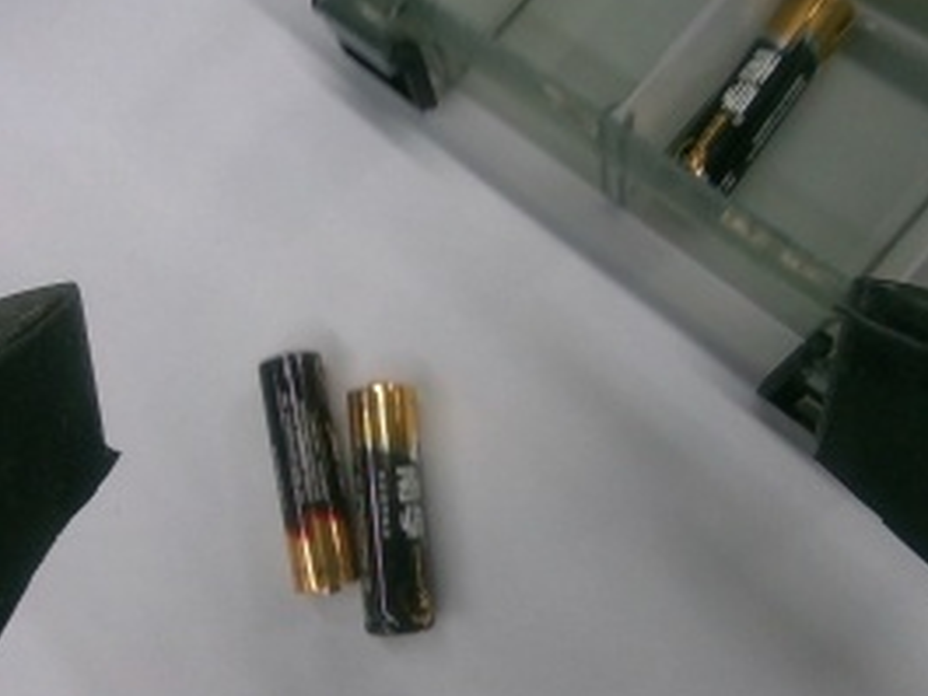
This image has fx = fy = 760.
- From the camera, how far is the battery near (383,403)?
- Roughly 15 centimetres
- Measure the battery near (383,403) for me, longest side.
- Roughly 5 centimetres
